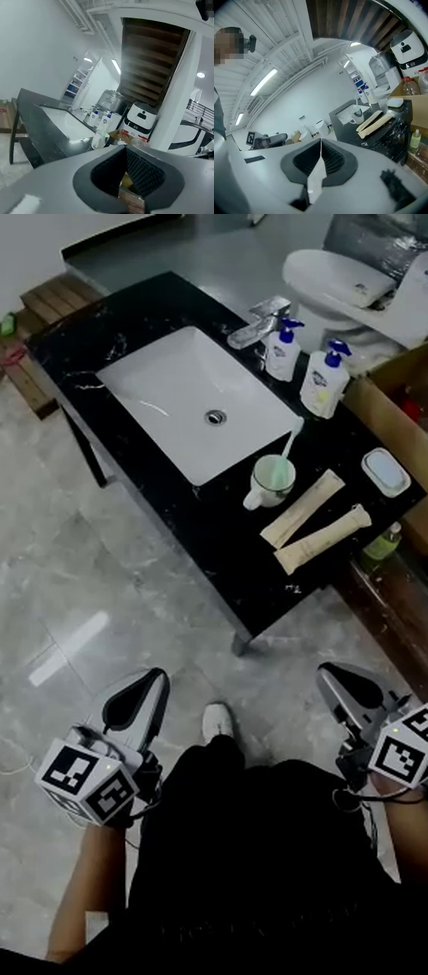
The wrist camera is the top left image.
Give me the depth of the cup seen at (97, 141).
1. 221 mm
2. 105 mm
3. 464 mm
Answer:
3
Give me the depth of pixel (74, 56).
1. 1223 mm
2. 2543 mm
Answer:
2
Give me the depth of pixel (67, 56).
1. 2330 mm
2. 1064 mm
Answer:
1
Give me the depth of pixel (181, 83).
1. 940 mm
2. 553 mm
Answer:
1
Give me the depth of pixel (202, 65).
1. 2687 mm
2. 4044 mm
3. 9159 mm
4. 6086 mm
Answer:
1
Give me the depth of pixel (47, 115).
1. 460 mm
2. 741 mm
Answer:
2
